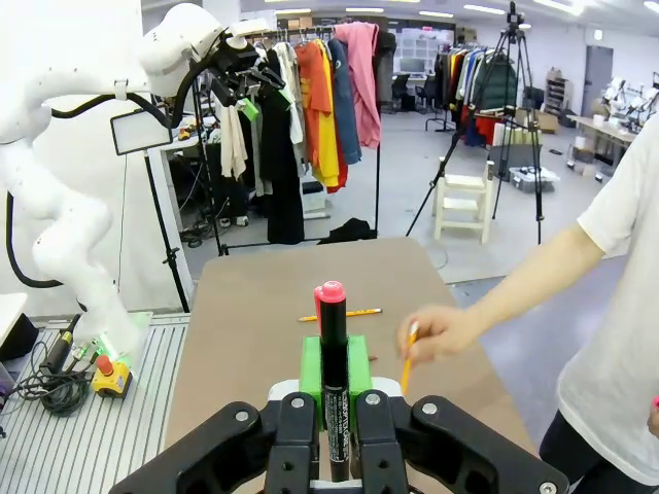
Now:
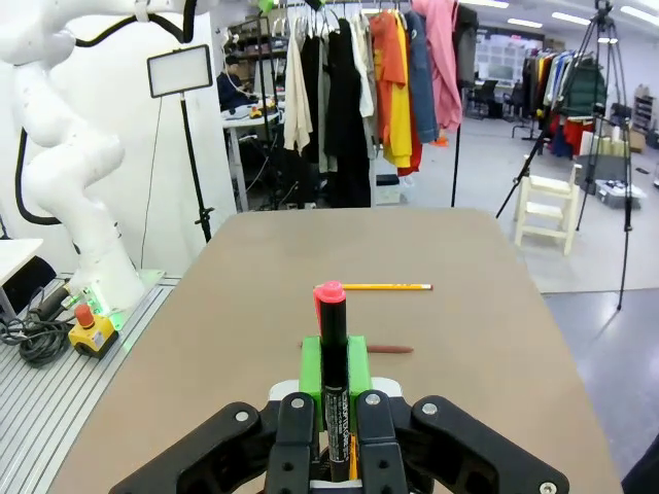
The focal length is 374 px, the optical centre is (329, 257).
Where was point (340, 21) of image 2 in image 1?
[268, 53]
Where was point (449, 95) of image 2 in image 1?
[369, 116]
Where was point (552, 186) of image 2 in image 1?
[467, 183]
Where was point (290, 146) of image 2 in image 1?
[228, 173]
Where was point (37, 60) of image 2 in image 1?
[23, 137]
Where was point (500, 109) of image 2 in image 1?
[413, 101]
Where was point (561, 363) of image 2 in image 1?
[477, 355]
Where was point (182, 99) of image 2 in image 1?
[146, 155]
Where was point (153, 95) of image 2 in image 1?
[119, 152]
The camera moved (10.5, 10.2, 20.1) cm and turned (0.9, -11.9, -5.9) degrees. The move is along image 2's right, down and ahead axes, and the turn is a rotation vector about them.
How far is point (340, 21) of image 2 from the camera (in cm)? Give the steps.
Same point in image 1: (268, 53)
Lens distortion: too large to triangulate
Depth by eye ≈ 155.9 cm
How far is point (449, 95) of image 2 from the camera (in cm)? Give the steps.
Same point in image 1: (369, 116)
Lens distortion: too large to triangulate
Depth by eye ≈ 163.6 cm
